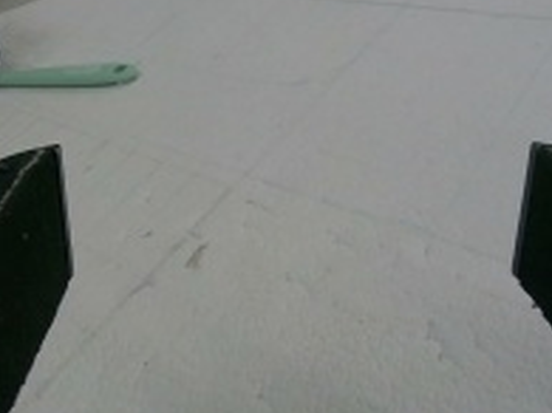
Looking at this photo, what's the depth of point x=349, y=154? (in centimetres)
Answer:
22.1 centimetres.
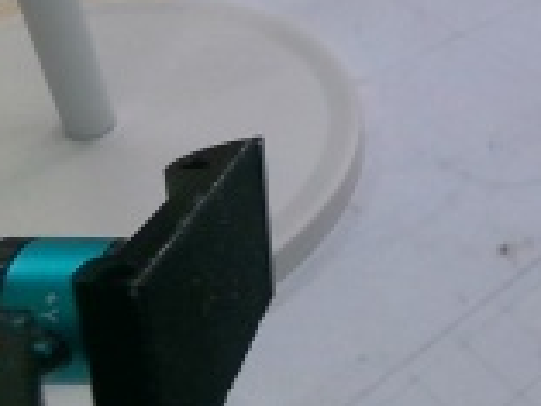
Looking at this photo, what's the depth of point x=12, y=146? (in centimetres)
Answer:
30.0 centimetres.
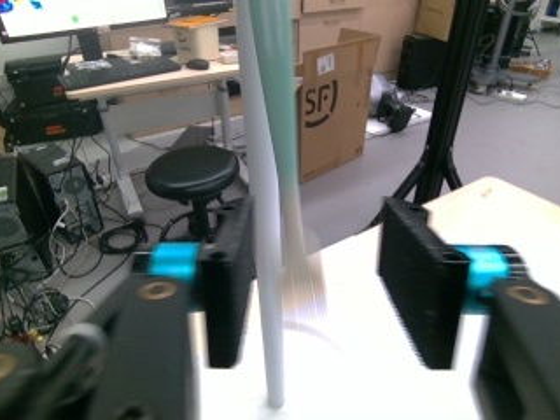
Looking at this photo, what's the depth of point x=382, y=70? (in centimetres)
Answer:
320.9 centimetres.
